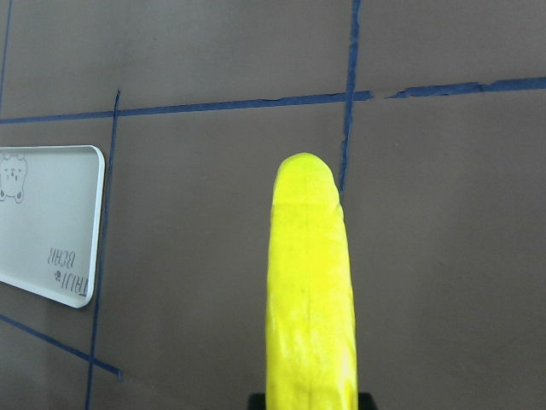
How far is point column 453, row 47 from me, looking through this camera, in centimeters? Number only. 38.4
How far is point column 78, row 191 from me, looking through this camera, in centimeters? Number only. 70.4
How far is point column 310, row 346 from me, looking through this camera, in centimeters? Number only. 11.2
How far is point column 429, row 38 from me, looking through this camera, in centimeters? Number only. 39.7
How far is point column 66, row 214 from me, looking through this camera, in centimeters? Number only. 72.0
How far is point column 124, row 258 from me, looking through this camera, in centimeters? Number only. 62.5
